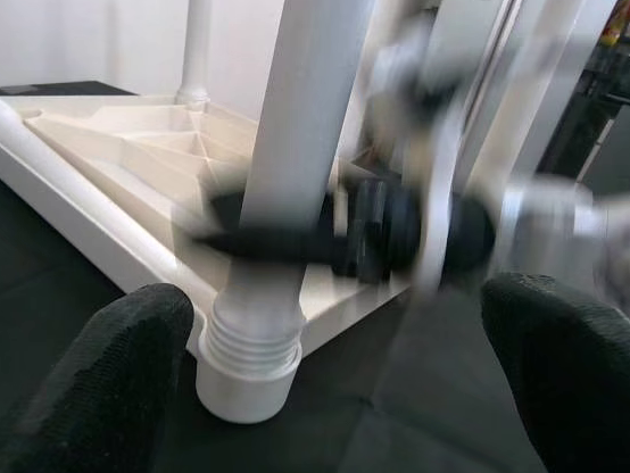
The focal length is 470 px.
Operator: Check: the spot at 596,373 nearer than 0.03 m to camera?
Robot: No
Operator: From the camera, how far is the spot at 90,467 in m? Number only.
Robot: 0.059
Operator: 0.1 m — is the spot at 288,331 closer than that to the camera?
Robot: No
